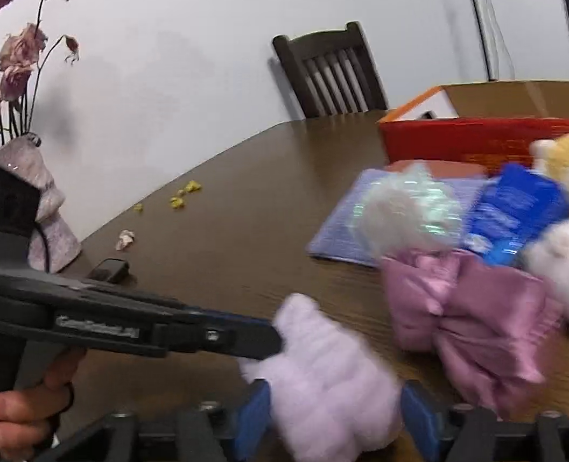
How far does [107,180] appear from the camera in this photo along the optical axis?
30.09 inches

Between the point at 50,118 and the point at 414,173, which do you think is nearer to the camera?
the point at 414,173

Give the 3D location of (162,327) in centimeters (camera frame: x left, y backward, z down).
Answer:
(4.9, -15.1, 3.7)

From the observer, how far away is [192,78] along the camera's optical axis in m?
0.869

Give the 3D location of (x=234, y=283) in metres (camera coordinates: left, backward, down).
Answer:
(0.044, -0.349, 0.045)

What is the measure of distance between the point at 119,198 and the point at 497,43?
1695mm

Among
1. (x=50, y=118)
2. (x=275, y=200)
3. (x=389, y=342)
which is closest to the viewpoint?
(x=389, y=342)

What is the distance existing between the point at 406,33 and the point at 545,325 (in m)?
1.592

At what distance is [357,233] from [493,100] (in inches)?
15.92

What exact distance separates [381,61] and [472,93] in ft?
3.074

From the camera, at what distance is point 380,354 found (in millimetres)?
215

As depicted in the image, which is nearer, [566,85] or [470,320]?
[470,320]

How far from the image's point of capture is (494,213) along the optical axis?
0.740 feet

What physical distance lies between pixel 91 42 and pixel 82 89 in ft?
0.333

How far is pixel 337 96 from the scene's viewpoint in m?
1.127

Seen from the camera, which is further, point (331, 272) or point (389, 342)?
point (331, 272)

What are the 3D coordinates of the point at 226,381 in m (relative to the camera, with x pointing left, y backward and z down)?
(0.039, -0.242, 0.095)

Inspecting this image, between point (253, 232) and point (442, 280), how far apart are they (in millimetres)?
270

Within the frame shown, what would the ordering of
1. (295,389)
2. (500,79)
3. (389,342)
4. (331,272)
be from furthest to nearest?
(500,79) → (331,272) → (389,342) → (295,389)

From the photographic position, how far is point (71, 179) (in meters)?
0.711

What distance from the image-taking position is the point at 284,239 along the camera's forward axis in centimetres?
39.5

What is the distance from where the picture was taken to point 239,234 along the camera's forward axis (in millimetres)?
445

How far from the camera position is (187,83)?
86.0cm
